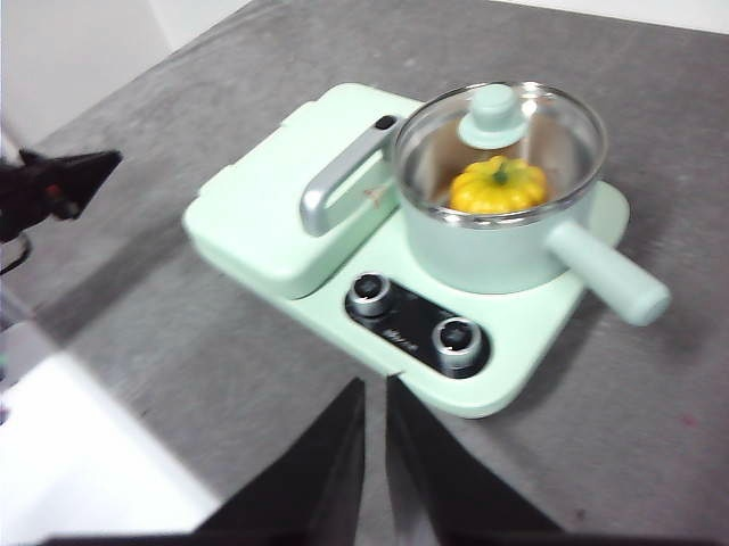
Operator: what depth is the small steamer seen at [501, 243] at
A: 0.984m
B: 1.614m
C: 0.600m
D: 0.366m
Robot: D
Operator: Which is at less depth: the lid seen at [501, 126] or the gray desk seen at [172, 262]?
A: the lid
B: the gray desk
Robot: A
Operator: Tell me the distance from the viewpoint to the pumpkin seen at [498, 185].
A: 0.594m
B: 0.413m
C: 0.287m
D: 0.856m
Robot: B
Operator: Can u tell how long the lid seen at [501, 126] is
A: 0.155m
B: 0.082m
Robot: A
